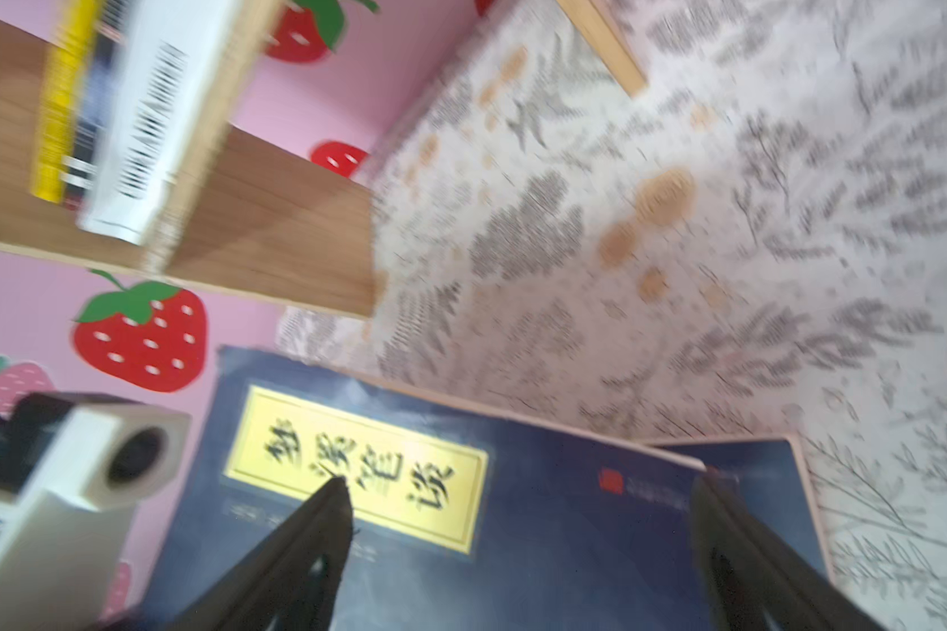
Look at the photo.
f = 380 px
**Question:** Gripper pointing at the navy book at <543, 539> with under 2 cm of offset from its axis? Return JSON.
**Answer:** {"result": false}

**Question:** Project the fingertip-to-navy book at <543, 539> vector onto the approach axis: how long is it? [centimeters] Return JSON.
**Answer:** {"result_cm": 1.4}

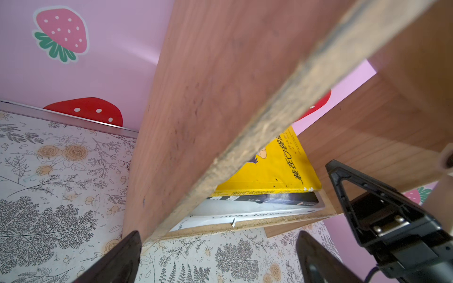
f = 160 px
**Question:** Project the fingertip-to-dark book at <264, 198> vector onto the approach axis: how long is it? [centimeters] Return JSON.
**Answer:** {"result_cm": 7.0}

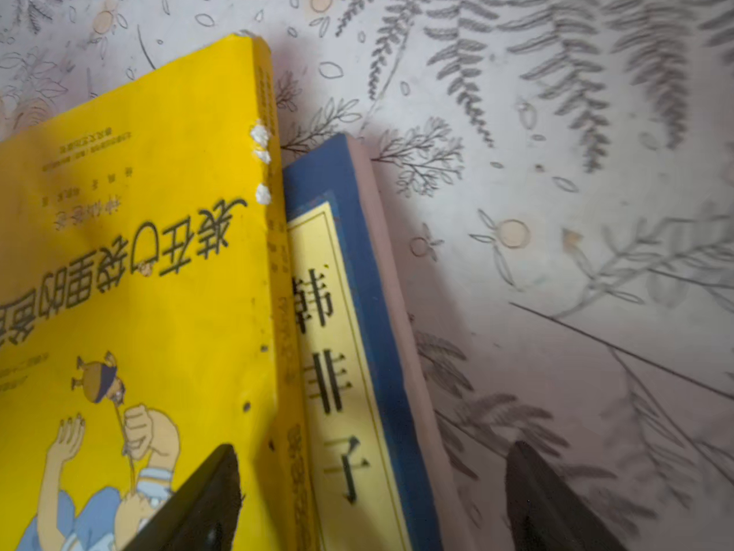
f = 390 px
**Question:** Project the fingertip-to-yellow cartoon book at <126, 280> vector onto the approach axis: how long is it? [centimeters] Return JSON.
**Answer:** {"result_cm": 4.9}

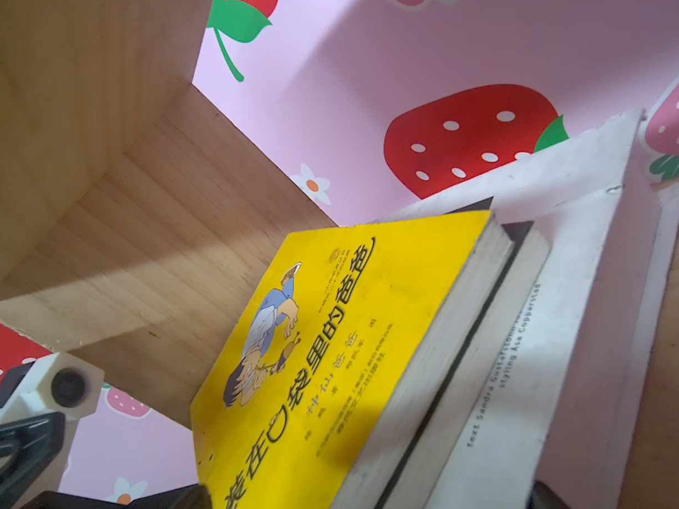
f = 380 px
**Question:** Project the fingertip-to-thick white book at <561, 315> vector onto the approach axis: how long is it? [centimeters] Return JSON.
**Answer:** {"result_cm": 3.3}

